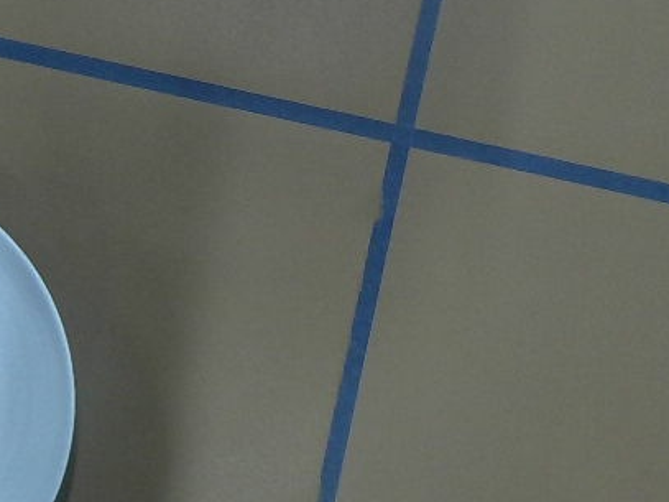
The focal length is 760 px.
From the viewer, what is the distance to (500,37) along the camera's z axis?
40.5cm

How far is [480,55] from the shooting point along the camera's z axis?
40.4 cm

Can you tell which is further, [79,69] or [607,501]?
[607,501]

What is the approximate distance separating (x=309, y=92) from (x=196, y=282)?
115 mm

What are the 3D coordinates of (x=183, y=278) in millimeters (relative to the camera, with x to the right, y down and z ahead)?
(-78, 15, 389)

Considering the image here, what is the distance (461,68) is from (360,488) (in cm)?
22.4

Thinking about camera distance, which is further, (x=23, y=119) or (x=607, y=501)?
(x=607, y=501)

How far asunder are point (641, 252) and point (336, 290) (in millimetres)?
161

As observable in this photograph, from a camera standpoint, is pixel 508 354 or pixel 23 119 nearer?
pixel 23 119

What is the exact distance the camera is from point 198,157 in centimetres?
38.9

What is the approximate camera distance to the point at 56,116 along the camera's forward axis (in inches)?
15.02

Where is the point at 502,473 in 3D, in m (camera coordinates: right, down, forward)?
(0.086, 0.114, 0.406)

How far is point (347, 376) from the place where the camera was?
397 millimetres

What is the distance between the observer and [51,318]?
359 millimetres

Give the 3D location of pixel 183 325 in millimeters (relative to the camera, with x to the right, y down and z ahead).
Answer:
(-78, 38, 389)

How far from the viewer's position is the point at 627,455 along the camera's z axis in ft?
1.354

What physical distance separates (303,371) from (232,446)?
0.174 feet

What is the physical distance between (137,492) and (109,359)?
0.228ft

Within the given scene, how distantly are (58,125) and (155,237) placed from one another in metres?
0.077

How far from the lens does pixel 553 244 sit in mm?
408

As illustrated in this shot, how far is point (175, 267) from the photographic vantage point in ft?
1.273
